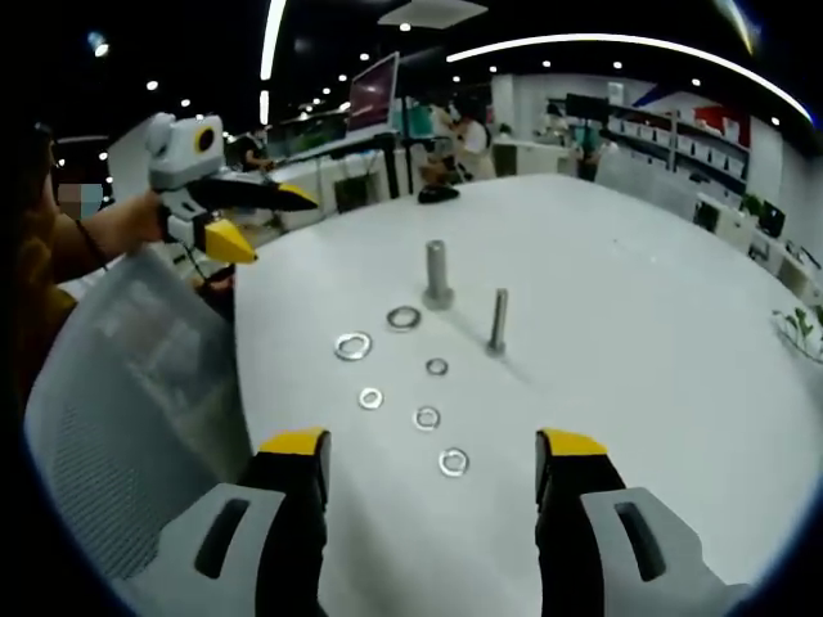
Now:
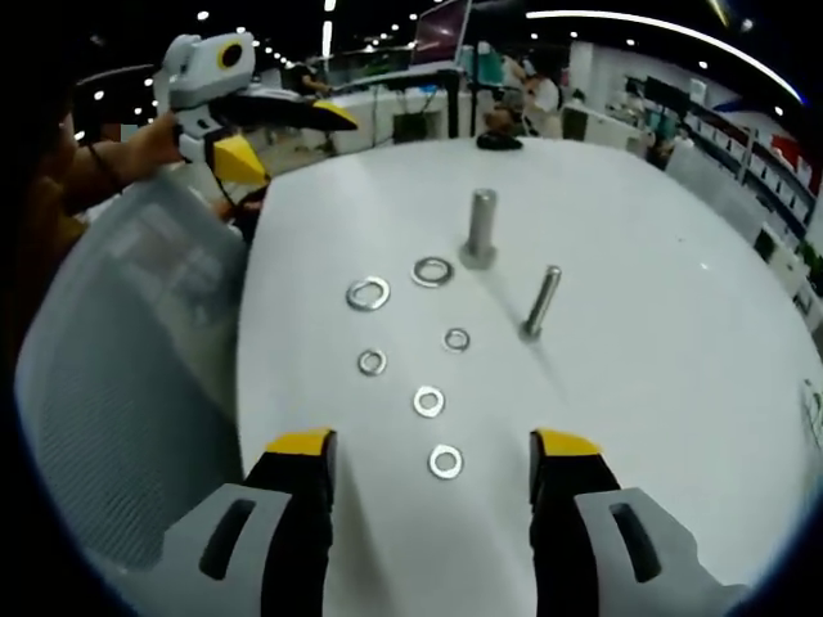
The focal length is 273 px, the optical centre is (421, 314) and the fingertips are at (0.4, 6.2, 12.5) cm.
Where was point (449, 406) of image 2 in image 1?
[443, 419]
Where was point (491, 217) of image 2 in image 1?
[444, 264]
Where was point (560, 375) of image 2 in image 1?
[529, 376]
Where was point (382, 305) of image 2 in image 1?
[367, 353]
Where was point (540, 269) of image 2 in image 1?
[492, 293]
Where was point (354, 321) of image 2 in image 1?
[346, 371]
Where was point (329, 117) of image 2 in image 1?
[292, 199]
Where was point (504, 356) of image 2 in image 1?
[479, 373]
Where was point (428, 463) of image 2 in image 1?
[438, 467]
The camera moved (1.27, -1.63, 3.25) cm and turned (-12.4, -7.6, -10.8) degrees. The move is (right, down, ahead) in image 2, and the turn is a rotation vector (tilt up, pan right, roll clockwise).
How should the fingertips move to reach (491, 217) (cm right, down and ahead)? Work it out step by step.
Match in image 1: (444, 264)
Lens distortion: too large to triangulate
Depth: about 19.6 cm
Right of the camera: about 5.4 cm
Down from the camera: about -7.4 cm
From the fingertips = (right, down, depth) - fingertips = (5.4, -7.4, 19.6) - (0.4, 6.2, 12.5) = (5.0, -13.6, 7.1) cm
Between the fingers? no
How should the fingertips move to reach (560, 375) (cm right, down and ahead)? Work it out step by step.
Match in image 1: (529, 376)
Lens distortion: large, but it has little effect on this depth
Without the rotation = (529, 376) rotated by (12.4, 7.6, 10.8) degrees = (560, 341)
Disparity in y = 341 - 375 = -34 px
Pixels from centre = 341 - 314 = 27 px
Depth = (focal length * move down - pixels from centre * move ahead) / disparity = (273 * (-1.63) - 27 * 3.25) / (-34) = (-444.99 - 87.75) / (-34) = -532.74 / (-34) = 15.7 cm
Right of the camera: about 9.0 cm
Down from the camera: about 4.0 cm
From the fingertips = (right, down, depth) - fingertips = (9.0, 4.0, 15.7) - (0.4, 6.2, 12.5) = (8.6, -2.2, 3.2) cm
Between the fingers? no
